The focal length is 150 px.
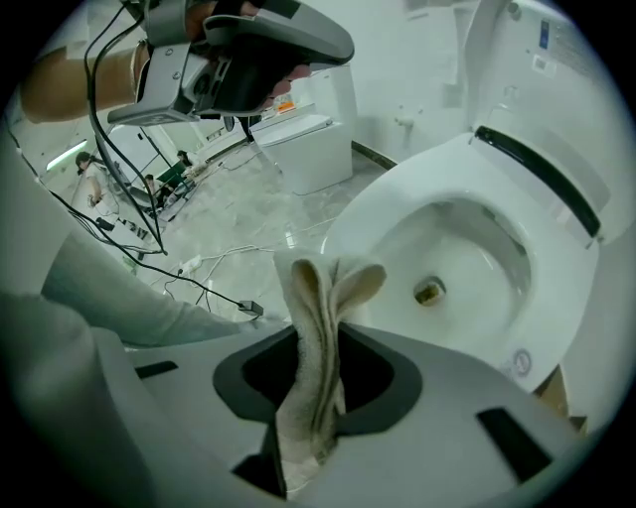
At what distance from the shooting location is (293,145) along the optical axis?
0.70 metres

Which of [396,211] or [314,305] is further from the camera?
[396,211]

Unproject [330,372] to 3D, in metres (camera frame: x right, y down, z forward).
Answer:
(0.007, 0.080, 0.082)

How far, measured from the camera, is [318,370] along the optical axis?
8.2 centimetres

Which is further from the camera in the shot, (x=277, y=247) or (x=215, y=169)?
(x=215, y=169)

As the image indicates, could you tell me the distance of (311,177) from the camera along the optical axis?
35.31 inches

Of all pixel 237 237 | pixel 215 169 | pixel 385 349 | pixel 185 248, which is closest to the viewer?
pixel 385 349

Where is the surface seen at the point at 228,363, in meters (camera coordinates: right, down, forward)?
(-0.038, 0.047, 0.048)

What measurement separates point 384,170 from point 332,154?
1.433 ft

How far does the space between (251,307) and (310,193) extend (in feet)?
2.60

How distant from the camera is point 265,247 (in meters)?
0.81

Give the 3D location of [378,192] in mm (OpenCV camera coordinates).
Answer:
(86, -87, 207)

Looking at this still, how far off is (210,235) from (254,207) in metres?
0.42

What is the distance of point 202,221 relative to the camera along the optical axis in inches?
46.46

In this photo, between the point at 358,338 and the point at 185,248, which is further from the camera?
the point at 185,248

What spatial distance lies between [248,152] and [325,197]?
2.02 meters

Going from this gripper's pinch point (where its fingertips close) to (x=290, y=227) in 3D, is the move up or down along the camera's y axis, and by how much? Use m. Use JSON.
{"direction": "up", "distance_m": 0.191}

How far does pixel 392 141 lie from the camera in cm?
77.5

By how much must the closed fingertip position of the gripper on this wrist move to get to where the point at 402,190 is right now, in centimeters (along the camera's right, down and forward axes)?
(13.3, -14.7, 9.5)

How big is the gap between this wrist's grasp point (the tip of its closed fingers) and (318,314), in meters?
0.02

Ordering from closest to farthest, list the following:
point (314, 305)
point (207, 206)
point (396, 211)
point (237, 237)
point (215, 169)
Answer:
point (314, 305)
point (396, 211)
point (237, 237)
point (207, 206)
point (215, 169)

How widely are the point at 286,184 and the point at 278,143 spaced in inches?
18.62

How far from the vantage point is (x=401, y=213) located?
0.20 m

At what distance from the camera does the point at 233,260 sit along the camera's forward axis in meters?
0.81

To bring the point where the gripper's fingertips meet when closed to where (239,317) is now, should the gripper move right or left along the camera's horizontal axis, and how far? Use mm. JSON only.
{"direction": "left", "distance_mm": 364}

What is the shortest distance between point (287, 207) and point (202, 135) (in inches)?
149.74

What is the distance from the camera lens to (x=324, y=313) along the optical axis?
8.8 cm
